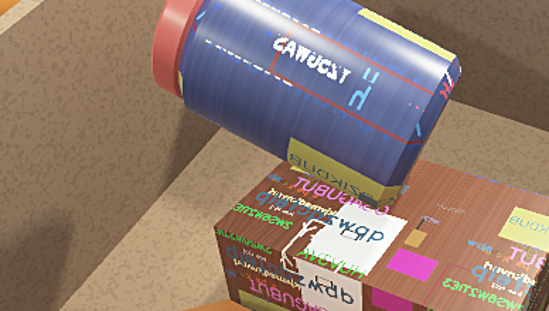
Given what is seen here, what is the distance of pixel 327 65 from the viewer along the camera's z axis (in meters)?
0.303

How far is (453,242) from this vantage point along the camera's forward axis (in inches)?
12.79

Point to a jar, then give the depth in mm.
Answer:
[302, 71], 305 mm

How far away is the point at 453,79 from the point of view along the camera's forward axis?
307 millimetres

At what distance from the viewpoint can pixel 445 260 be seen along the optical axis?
0.315 meters

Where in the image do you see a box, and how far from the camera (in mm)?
[403, 274], 311 mm

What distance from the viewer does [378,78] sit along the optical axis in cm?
29.9

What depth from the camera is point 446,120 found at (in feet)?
1.629
